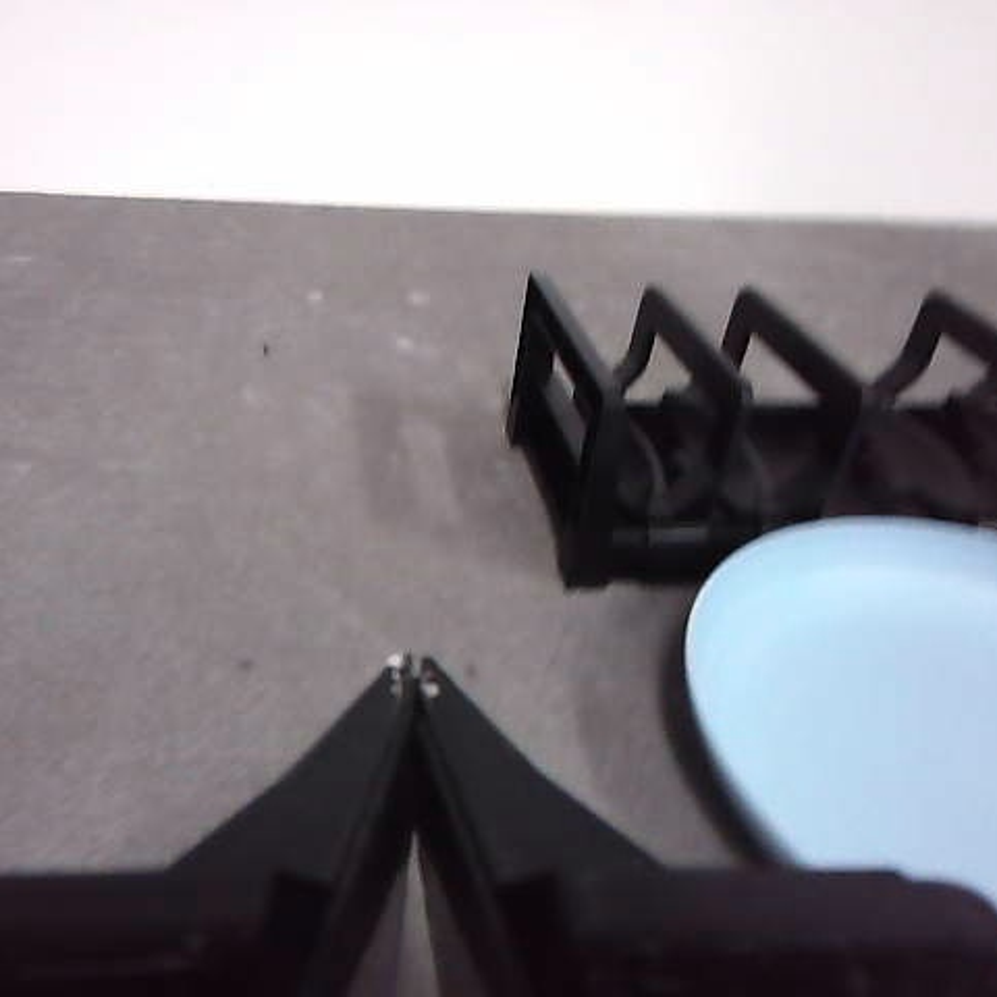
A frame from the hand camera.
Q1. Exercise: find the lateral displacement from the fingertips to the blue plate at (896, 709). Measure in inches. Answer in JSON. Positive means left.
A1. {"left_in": -6.4}

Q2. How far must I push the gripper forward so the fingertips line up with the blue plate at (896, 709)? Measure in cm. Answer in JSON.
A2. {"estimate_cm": 15.8}

